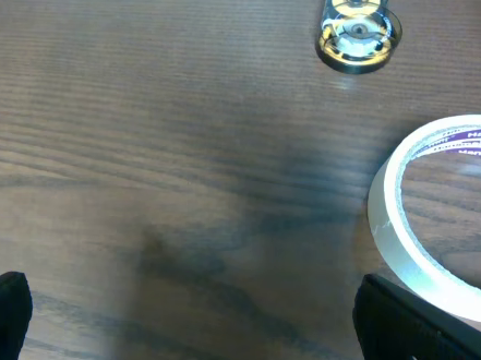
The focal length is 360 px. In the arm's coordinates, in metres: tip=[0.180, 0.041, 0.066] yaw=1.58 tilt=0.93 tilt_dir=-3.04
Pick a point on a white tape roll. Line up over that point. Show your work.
White tape roll: pixel (448, 256)
Where the gripper would land: (208, 315)
Offset right in the picture ≈ 0.112 m
Offset up in the picture ≈ 0.024 m
Picture right, in the arm's axes = (cos(yaw), sin(yaw)) = (cos(1.58), sin(1.58)) = (-0.009, 1.000)
Picture up, in the arm's axes = (-sin(yaw), cos(yaw)) = (-1.000, -0.009)
Move = offset right × picture right + offset up × picture up = 0.112 × (-0.009, 1.000) + 0.024 × (-1.000, -0.009) = (-0.025, 0.112) m
New position = tip + move = (0.180, 0.041) + (-0.025, 0.112) = (0.155, 0.153) m
Length of the move = √((-0.025)² + 0.112²) = 0.115 m
Lined up to begin with (within 0.02 m)? 0.115 ≥ 0.02, so no
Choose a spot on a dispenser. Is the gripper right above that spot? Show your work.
Dispenser: pixel (358, 28)
Where the gripper would land: (208, 315)
Offset right in the picture ≈ 0.094 m
Offset up in the picture ≈ 0.159 m
Picture right, in the arm's axes = (cos(yaw), sin(yaw)) = (cos(1.58), sin(1.58)) = (-0.009, 1.000)
Picture up, in the arm's axes = (-sin(yaw), cos(yaw)) = (-1.000, -0.009)
Move = offset right × picture right + offset up × picture up = 0.094 × (-0.009, 1.000) + 0.159 × (-1.000, -0.009) = (-0.160, 0.093) m
New position = tip + move = (0.180, 0.041) + (-0.160, 0.093) = (0.020, 0.134) m
Length of the move = √((-0.160)² + 0.093²) = 0.185 m
Lined up (within 0.02 m)? 0.185 ≥ 0.02, so no
